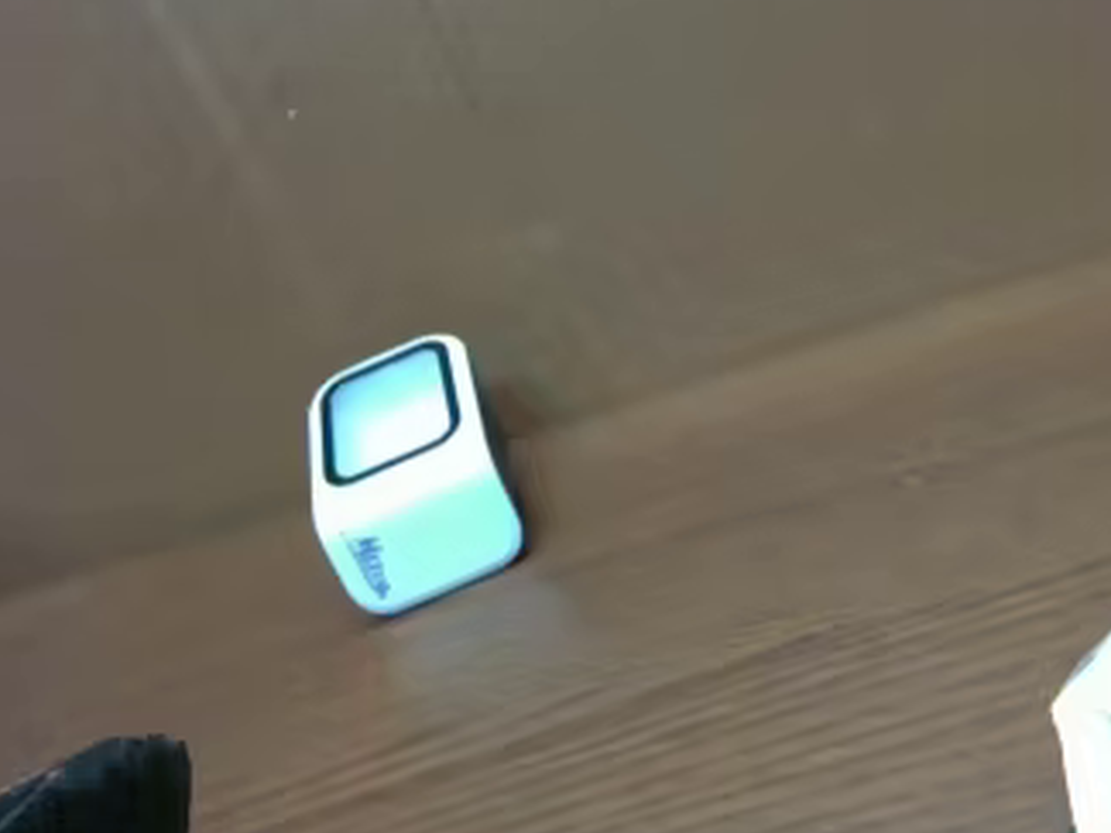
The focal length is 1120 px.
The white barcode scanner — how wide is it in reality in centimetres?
9.2 centimeters
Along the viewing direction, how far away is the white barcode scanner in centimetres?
52.0 centimeters
